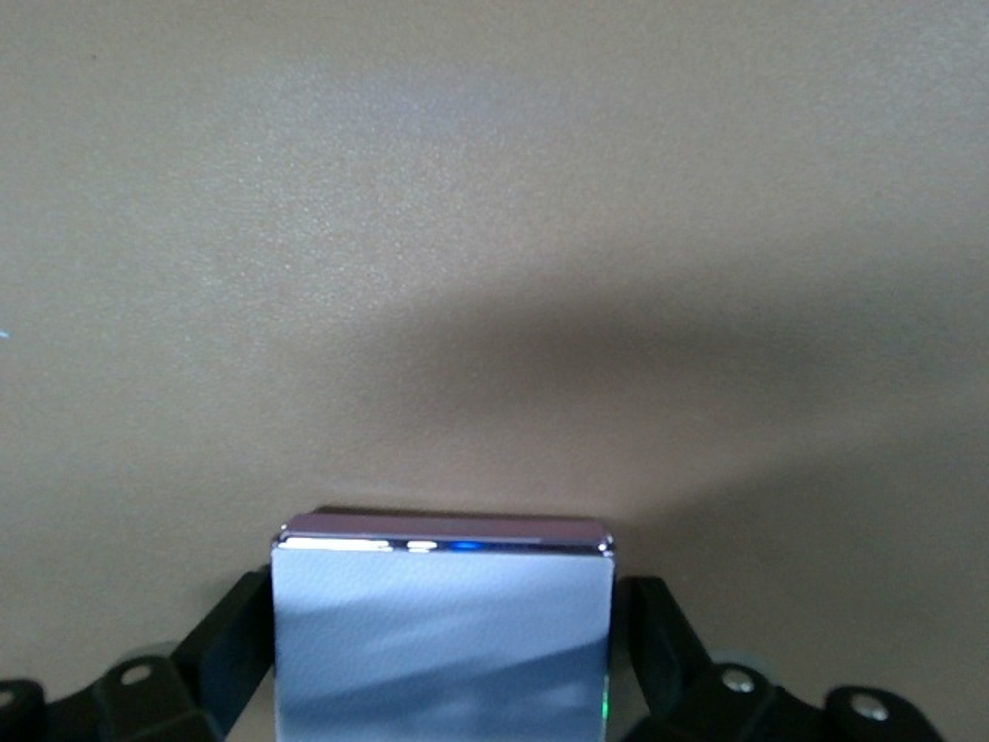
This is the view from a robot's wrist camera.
The picture puts the phone located at (x=438, y=629) at a depth of 128 millimeters.
